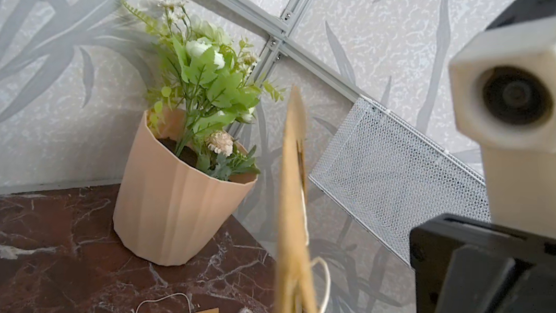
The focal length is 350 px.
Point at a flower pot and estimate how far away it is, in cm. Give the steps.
Position in the image: (173, 204)
Endpoints: (124, 174), (219, 228)
Span in the image = sqrt((219 - 124)^2 + (228 - 174)^2) = 109 px
Physical span: about 16.2 cm
Distance = focal length * physical span / span in the image = 350 * 16.2 / 109 = 52.0 cm
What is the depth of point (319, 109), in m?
0.797
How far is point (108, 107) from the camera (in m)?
0.609
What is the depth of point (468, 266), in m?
0.125
